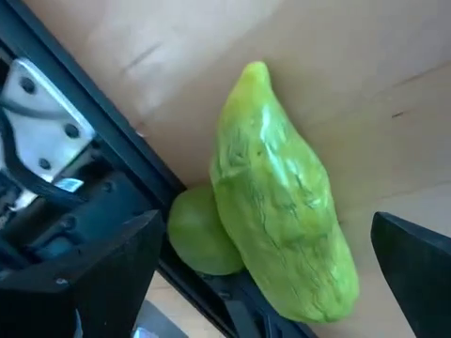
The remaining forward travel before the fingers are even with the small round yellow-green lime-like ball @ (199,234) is 0.04 m.
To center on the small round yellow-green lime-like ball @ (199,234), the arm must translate left.
